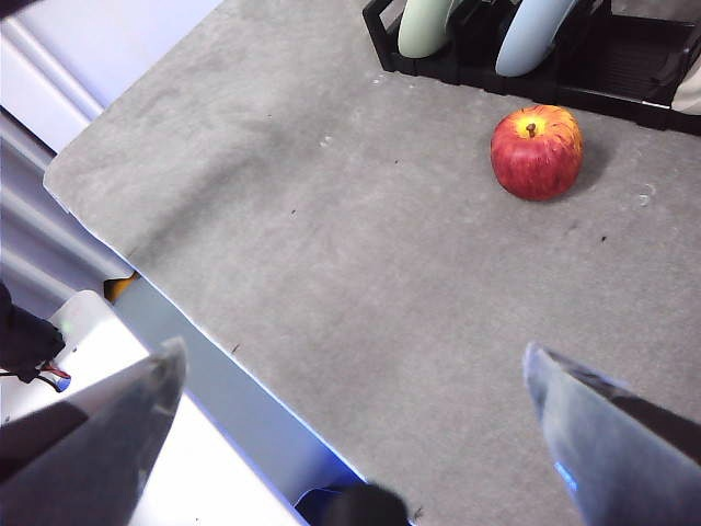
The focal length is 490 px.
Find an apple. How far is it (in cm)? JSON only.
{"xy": [537, 141], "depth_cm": 38.1}
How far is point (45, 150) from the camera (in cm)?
139.6
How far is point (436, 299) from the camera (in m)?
0.410
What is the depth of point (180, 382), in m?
0.125
